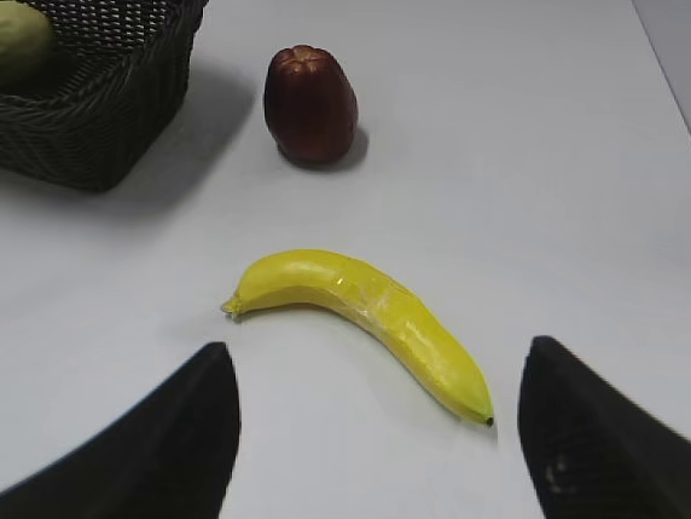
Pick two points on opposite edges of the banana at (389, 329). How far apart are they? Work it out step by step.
Physical size: about 15.3 cm
Opposite edges: (249, 268), (476, 367)
Size in the image = sqrt((476 - 249)^2 + (367 - 268)^2) = 248 px
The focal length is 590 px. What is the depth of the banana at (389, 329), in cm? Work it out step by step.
Depth = focal length * physical size / size in the image = 590 * 15.3 / 248 = 36.4 cm
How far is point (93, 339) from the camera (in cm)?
36.6
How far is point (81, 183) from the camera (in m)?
0.420
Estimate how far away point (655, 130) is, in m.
0.505
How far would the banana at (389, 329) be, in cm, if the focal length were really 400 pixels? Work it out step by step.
Depth = focal length * physical size / size in the image = 400 * 15.3 / 248 = 24.7 cm
